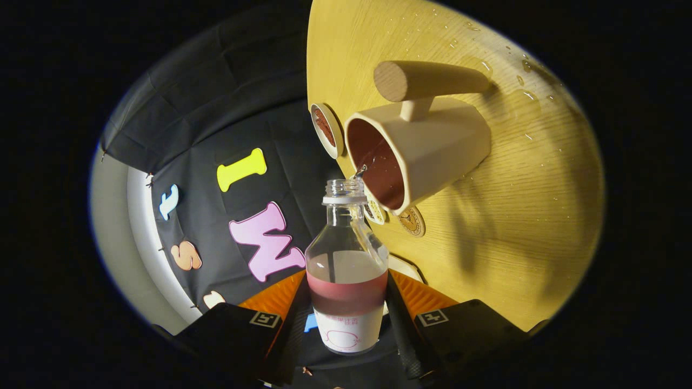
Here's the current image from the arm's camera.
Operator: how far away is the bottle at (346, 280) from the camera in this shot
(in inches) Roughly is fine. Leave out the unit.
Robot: 4
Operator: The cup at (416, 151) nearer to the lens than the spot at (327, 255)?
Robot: Yes
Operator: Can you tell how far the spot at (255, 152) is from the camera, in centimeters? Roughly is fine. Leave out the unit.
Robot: 80
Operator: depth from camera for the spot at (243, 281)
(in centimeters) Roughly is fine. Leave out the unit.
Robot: 69
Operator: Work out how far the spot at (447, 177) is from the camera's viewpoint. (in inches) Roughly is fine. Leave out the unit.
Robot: 4
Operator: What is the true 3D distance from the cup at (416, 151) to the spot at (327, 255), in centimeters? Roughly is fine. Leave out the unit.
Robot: 9
